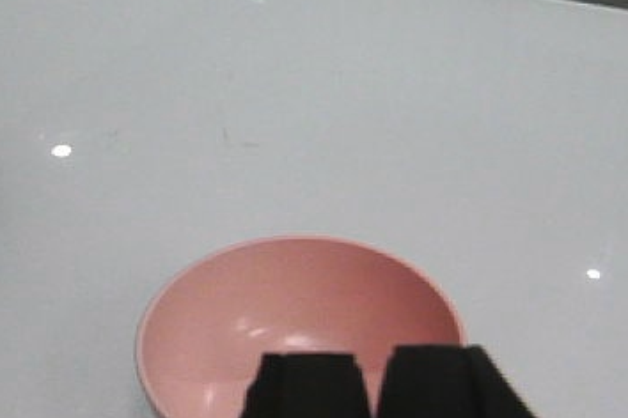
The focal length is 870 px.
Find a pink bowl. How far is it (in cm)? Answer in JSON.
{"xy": [281, 294], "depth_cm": 41.0}
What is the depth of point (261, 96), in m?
0.66
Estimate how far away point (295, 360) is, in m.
0.11
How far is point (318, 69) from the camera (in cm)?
70.9
